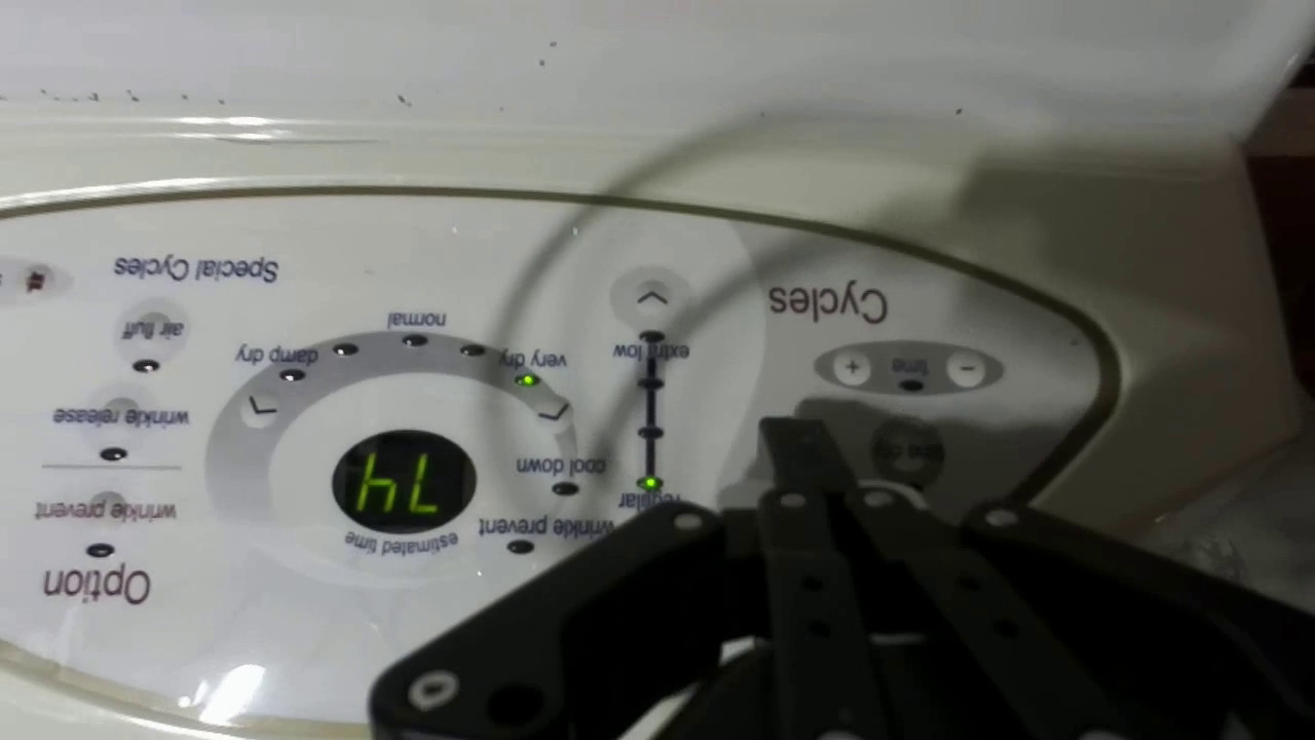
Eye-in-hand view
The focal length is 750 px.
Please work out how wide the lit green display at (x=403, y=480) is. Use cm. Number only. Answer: 3.4
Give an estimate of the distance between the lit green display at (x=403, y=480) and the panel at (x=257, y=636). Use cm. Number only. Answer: 4.8
